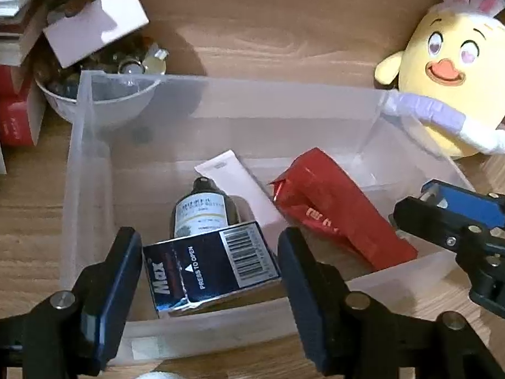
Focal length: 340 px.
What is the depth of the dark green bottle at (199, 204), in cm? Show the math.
Physical size: about 3.0 cm
Endpoints: (173, 211), (228, 197)
Size in the image = sqrt((228 - 173)^2 + (211 - 197)^2) = 57 px
Depth = focal length * physical size / size in the image = 340 * 3.0 / 57 = 17.9 cm
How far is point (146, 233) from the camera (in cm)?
21.4
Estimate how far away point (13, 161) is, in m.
0.236
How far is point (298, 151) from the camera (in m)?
0.293
